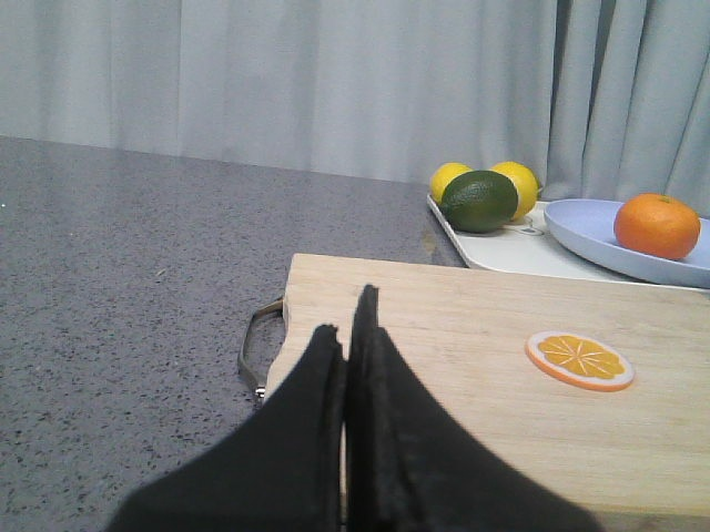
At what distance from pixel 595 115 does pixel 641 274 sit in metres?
0.372

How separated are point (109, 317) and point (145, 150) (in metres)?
0.484

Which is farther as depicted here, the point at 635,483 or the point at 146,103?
the point at 146,103

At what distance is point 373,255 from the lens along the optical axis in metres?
0.480

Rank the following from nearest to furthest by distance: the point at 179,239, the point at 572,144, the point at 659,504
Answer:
the point at 659,504
the point at 179,239
the point at 572,144

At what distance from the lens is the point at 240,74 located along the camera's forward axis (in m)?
0.724

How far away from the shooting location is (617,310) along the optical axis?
15.31 inches

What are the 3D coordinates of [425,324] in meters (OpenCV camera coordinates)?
(0.043, 0.051, 0.334)

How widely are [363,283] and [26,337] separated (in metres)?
0.203

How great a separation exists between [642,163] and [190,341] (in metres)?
0.720

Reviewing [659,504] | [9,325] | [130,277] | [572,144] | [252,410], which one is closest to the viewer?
[659,504]

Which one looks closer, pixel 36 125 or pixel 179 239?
pixel 179 239

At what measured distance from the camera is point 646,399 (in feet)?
0.928

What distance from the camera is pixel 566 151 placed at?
30.50 inches

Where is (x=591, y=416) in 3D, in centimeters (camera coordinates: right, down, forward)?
(11.3, 8.4, 26.3)

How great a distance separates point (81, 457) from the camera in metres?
0.219

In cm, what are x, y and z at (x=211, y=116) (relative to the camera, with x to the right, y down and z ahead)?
(-19.7, -16.9, 74.2)

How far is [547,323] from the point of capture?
356mm

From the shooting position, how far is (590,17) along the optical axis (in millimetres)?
712

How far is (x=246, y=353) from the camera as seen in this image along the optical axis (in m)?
0.307

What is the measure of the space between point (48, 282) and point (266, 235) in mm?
186

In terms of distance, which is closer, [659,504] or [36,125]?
[659,504]

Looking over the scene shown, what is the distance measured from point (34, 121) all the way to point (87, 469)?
2.188ft
